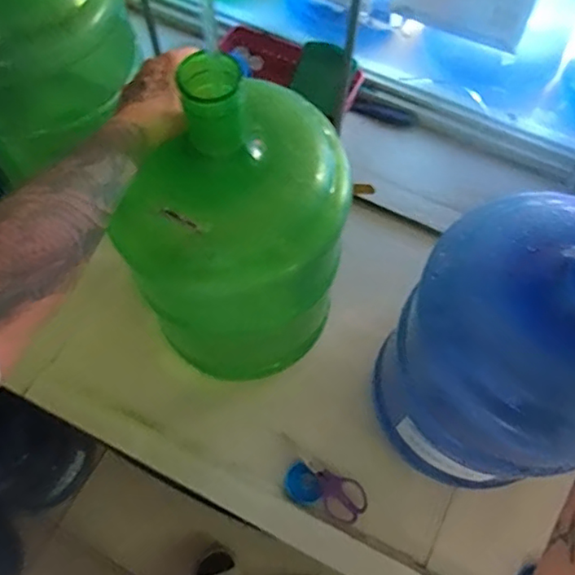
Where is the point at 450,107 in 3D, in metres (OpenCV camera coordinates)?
(0.285, -0.314, 1.015)

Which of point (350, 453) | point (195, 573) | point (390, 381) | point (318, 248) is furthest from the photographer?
point (195, 573)

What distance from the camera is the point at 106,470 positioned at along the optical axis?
1.37 meters

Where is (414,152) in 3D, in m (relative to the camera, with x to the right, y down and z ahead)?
(0.231, -0.244, 1.053)

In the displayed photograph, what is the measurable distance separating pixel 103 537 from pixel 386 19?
3.969ft

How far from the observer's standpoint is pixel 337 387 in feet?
2.71

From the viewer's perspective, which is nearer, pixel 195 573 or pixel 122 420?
pixel 122 420

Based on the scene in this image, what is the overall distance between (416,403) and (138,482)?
0.92 meters

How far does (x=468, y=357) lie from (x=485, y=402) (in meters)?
0.04

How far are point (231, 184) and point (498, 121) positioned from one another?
2.136 ft

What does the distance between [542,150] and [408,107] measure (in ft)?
0.78

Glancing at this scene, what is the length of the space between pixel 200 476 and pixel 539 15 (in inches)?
33.70

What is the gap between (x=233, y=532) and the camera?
4.405ft

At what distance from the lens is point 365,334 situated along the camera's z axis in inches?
32.98

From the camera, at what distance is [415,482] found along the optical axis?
2.599ft

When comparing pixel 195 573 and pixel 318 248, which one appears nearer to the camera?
pixel 318 248

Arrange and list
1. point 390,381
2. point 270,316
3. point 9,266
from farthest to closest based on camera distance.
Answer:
point 390,381, point 270,316, point 9,266

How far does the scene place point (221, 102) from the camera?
1.495 feet

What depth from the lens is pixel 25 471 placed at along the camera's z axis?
1.10 meters

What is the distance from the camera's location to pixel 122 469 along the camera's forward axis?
53.85 inches

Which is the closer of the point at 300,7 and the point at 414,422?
the point at 414,422

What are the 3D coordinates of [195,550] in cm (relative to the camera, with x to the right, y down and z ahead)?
(-20.6, 58.9, 130.5)

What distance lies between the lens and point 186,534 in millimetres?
1317
